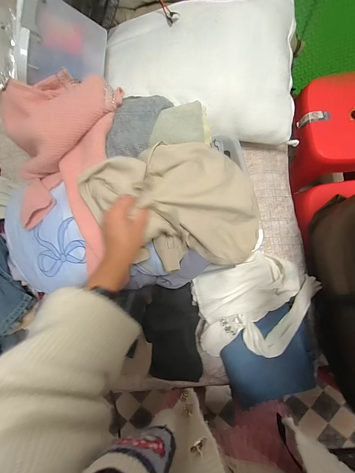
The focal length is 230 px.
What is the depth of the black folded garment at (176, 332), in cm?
67.5
